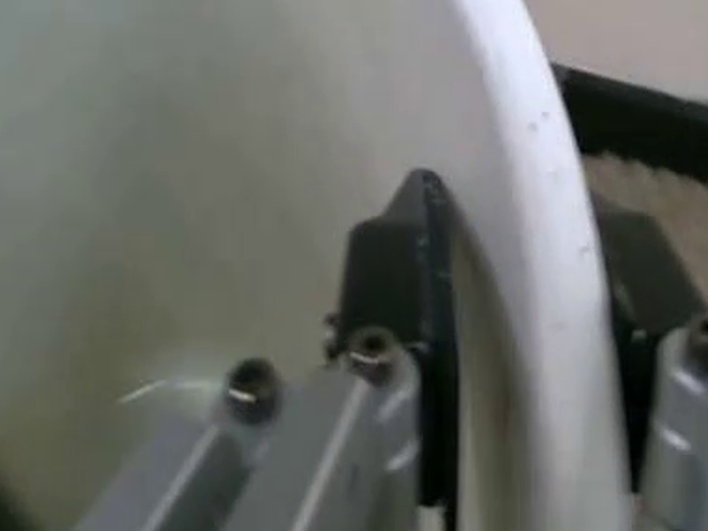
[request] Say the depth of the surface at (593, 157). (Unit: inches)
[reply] Roughly 15.9in
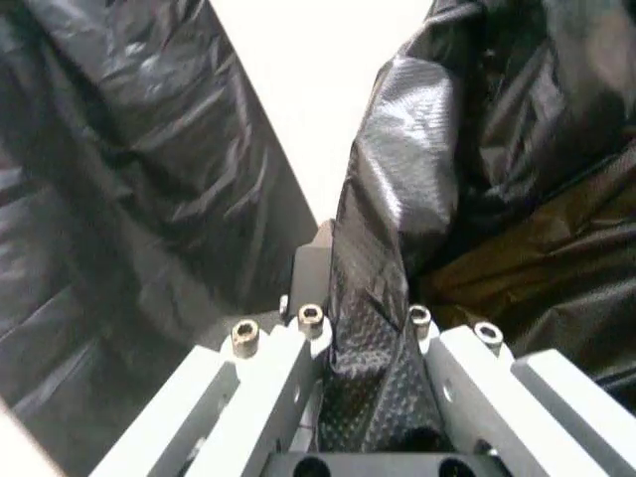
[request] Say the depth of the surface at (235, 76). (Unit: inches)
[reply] Roughly 13.5in
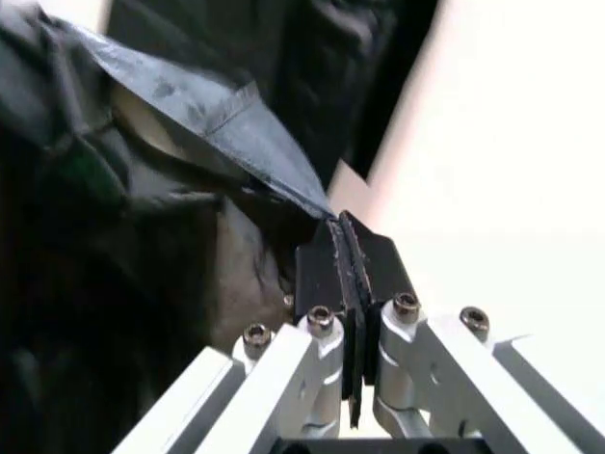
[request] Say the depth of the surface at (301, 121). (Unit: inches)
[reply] Roughly 13.5in
